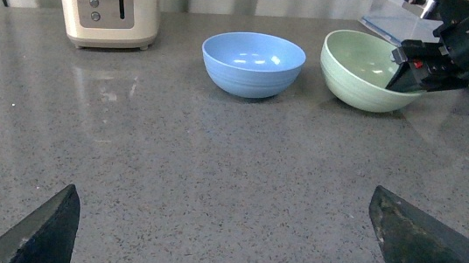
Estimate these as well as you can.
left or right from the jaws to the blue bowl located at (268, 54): Right.
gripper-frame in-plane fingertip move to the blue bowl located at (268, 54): Right 0.106m / down 0.094m.
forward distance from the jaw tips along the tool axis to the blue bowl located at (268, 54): 0.408m.
